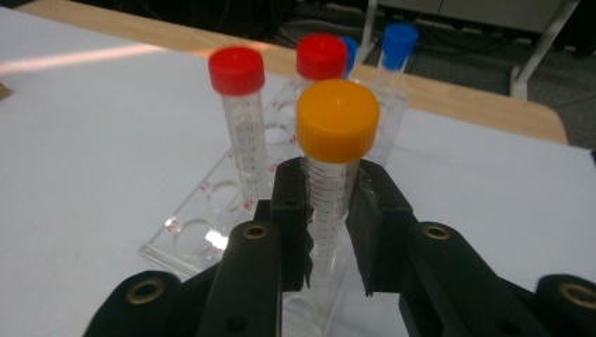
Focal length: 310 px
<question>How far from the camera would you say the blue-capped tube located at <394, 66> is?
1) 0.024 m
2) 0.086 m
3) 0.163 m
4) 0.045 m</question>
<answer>3) 0.163 m</answer>
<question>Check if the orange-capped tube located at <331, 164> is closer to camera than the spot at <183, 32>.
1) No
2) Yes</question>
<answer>2) Yes</answer>
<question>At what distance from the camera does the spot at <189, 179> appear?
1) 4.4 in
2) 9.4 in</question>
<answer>2) 9.4 in</answer>
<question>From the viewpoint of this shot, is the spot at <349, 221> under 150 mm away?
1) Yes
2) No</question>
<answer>1) Yes</answer>
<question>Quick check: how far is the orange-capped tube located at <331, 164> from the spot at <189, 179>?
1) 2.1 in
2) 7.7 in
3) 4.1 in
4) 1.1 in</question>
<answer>2) 7.7 in</answer>
